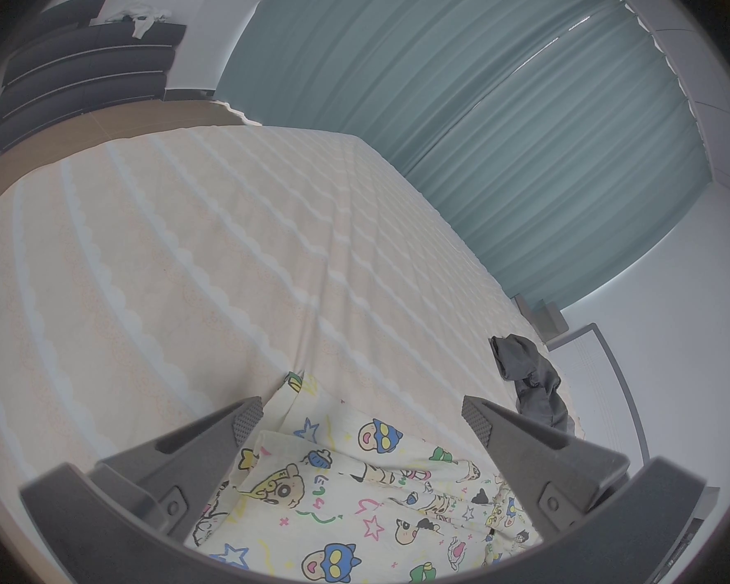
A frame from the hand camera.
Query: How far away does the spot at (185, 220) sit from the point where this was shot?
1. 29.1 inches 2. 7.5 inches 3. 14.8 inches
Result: 2
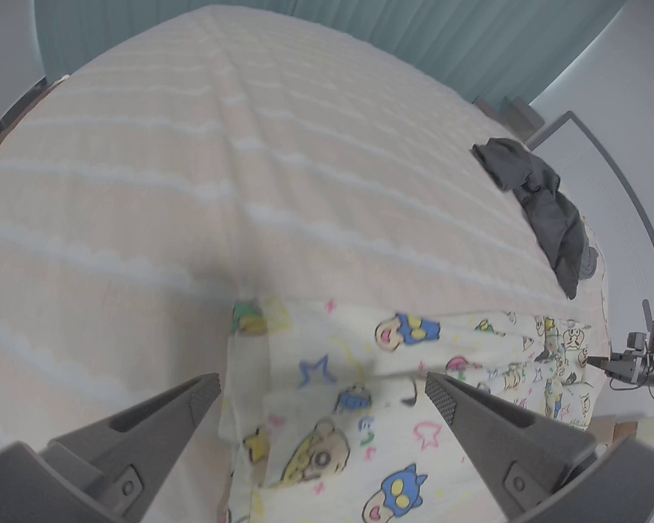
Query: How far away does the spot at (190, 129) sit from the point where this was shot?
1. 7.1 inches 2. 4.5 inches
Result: 1
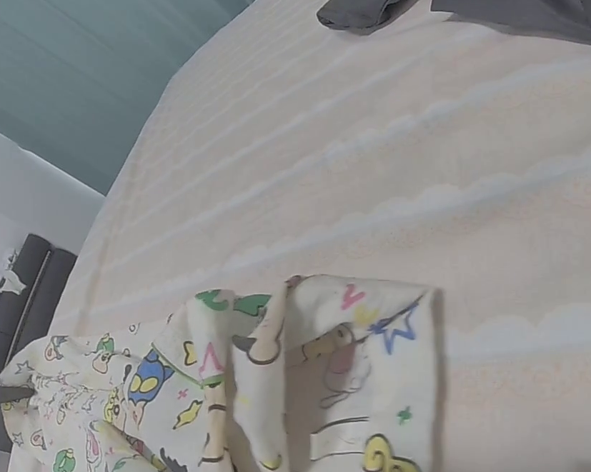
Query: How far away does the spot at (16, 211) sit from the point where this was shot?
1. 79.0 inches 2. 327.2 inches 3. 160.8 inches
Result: 1
